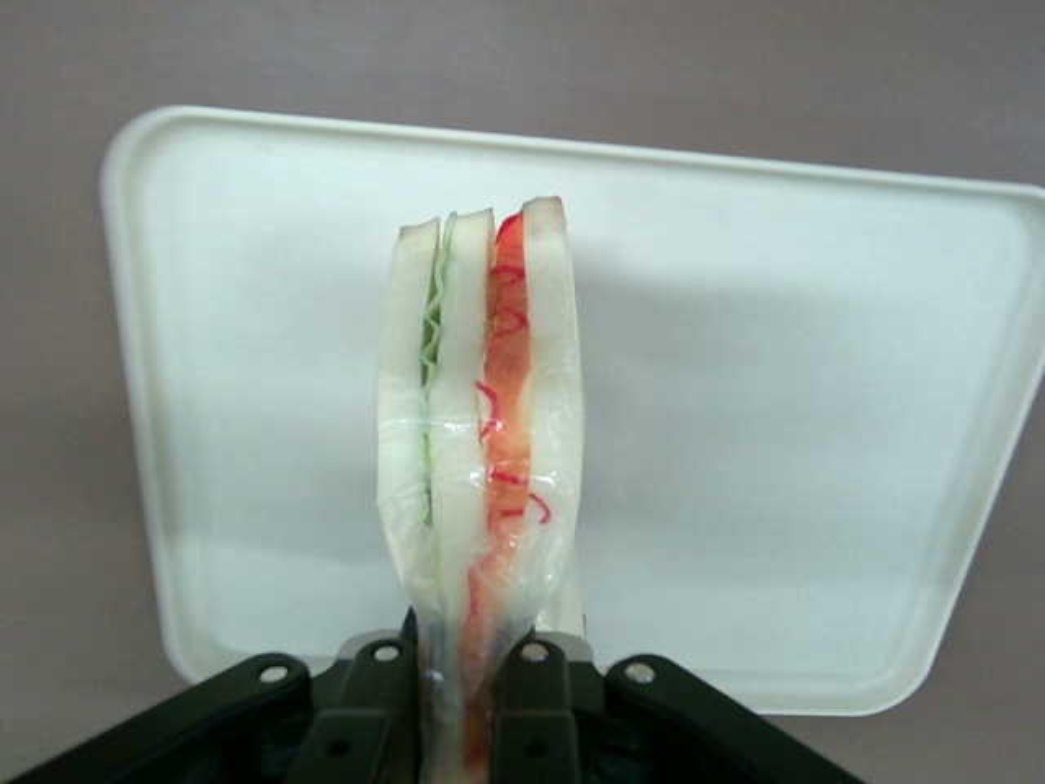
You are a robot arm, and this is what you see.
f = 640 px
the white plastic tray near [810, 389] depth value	10.9 inches
